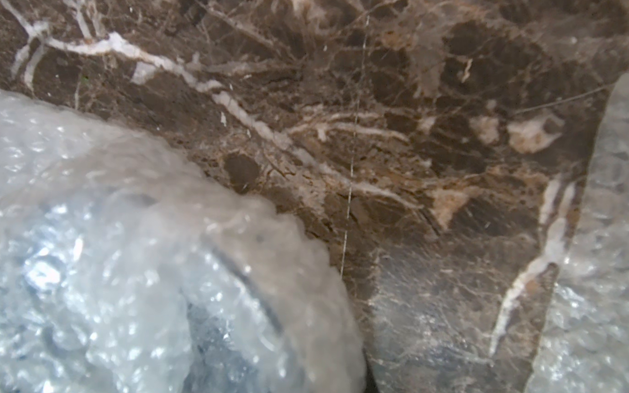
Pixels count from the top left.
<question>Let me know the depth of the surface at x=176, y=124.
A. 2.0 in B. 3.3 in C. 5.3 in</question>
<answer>C</answer>
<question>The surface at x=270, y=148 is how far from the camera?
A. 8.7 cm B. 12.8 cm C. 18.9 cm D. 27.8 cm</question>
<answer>B</answer>
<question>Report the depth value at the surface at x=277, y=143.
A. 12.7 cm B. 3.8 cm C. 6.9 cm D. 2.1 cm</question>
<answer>A</answer>
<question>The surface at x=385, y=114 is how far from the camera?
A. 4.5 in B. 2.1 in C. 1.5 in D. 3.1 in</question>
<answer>A</answer>
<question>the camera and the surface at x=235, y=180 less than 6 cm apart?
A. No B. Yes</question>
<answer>A</answer>
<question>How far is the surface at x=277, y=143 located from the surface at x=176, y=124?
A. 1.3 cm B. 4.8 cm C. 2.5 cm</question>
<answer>B</answer>
